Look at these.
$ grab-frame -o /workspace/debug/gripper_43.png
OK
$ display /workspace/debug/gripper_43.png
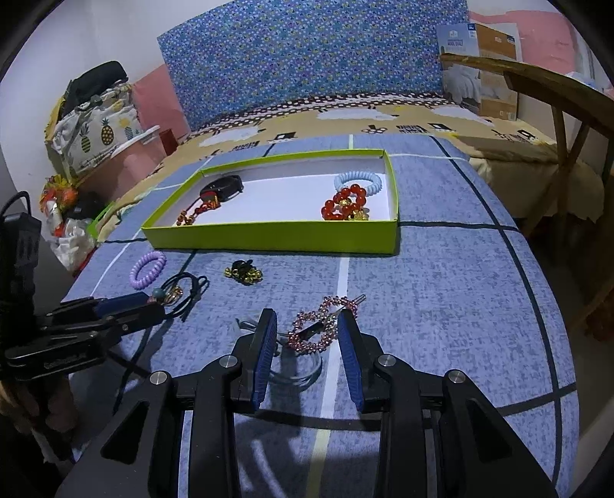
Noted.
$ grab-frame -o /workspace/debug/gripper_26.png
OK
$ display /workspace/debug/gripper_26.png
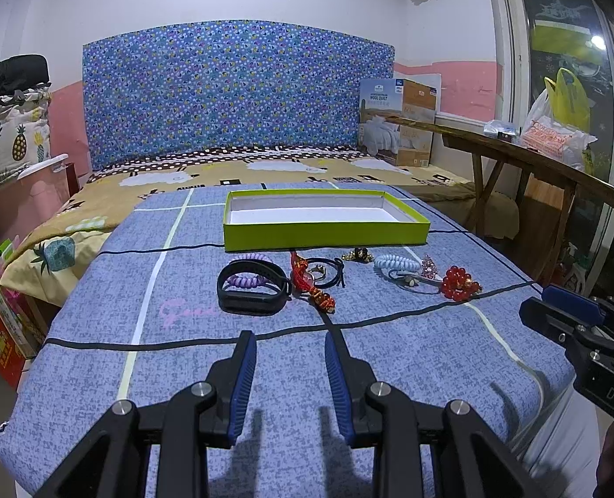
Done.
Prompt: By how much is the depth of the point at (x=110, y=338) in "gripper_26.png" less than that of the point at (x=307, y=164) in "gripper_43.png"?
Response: 128 mm.

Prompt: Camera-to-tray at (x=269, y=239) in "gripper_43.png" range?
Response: 198 mm.

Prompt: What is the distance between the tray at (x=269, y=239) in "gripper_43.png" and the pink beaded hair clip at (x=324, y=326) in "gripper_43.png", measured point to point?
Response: 89 mm.

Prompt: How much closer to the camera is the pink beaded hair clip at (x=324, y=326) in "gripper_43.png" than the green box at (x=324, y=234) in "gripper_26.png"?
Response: 181 mm.

